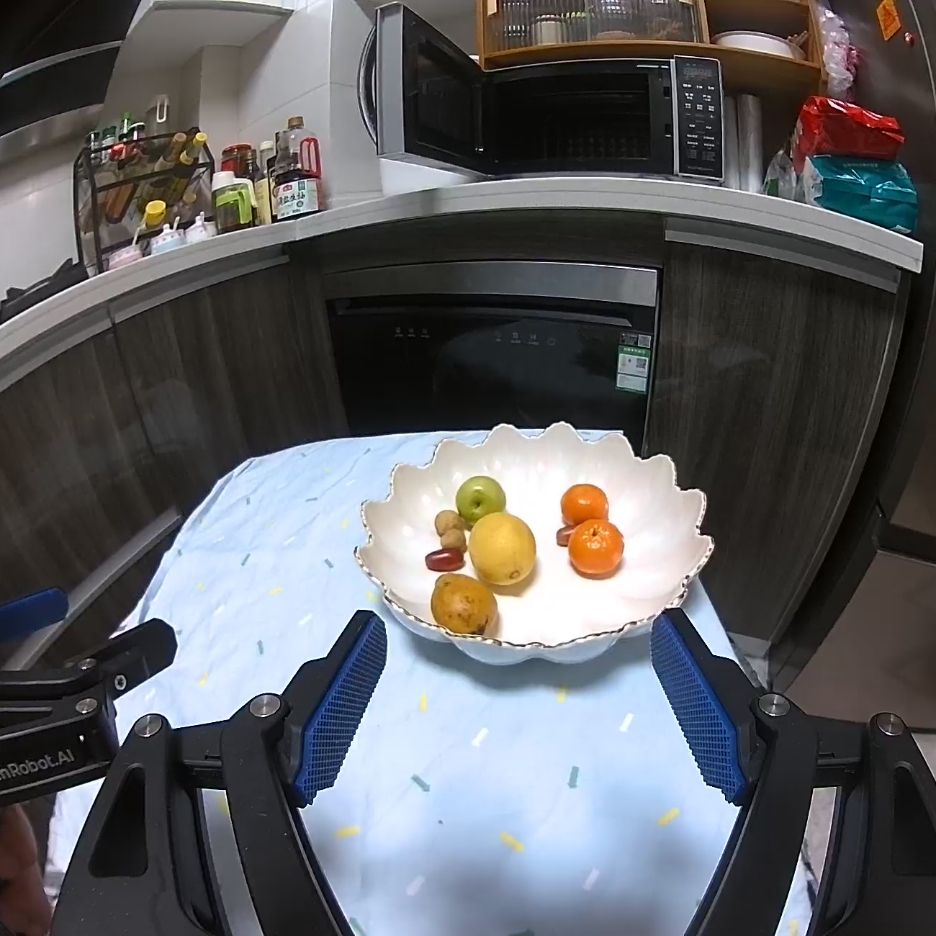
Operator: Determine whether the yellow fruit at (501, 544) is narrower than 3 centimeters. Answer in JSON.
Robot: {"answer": false}
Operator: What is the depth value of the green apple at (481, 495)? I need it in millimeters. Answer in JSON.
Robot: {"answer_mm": 405}
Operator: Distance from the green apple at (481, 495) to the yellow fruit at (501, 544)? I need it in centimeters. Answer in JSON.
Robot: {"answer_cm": 8.0}
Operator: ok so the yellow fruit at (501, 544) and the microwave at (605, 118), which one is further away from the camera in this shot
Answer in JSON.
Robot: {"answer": "microwave"}
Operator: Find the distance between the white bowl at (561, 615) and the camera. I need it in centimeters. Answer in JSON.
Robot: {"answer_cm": 33.4}
